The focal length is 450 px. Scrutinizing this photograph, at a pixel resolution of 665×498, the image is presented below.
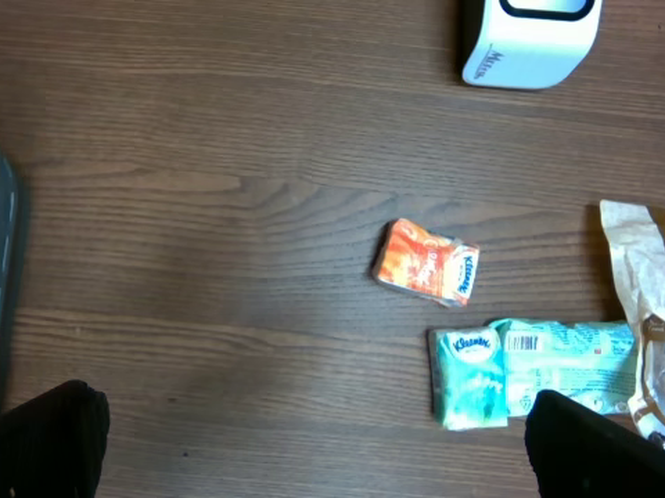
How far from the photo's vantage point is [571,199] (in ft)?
1.313

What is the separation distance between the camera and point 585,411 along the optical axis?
0.269 ft

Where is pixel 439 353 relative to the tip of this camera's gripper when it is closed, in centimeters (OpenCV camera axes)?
(8.8, 4.7, 25.8)

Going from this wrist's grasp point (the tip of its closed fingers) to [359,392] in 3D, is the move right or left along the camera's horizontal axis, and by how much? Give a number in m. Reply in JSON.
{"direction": "right", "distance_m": 0.026}

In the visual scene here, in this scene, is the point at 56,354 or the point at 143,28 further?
the point at 143,28

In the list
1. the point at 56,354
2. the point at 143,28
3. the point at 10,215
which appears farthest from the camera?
the point at 143,28

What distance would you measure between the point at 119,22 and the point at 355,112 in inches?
8.46

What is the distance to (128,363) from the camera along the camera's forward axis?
1.152 feet

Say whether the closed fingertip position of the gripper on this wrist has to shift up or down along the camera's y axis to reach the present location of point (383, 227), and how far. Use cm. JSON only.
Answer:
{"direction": "up", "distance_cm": 5.2}

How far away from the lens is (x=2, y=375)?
1.115 feet

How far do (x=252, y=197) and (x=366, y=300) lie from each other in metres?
0.128

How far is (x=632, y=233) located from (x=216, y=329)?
34.6cm

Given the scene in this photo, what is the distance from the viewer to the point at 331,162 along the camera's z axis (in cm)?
38.2

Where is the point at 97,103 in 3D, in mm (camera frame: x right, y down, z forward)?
(-196, -122, 366)

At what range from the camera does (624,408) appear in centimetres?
35.3

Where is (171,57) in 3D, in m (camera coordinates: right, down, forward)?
(-0.137, -0.163, 0.376)

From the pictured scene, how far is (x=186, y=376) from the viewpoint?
0.355m

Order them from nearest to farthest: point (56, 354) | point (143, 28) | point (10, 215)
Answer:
point (10, 215) → point (56, 354) → point (143, 28)

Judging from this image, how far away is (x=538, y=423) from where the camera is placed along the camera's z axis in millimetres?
94

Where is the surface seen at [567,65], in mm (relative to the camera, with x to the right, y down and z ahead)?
(187, -147, 365)

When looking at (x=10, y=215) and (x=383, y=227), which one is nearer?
(x=10, y=215)

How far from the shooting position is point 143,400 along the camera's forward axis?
350 millimetres

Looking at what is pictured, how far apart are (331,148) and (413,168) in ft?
0.236

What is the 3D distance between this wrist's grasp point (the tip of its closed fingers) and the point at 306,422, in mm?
287

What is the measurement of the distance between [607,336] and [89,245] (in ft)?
1.376

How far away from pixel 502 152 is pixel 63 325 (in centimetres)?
39.4

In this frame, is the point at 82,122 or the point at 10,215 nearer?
the point at 10,215
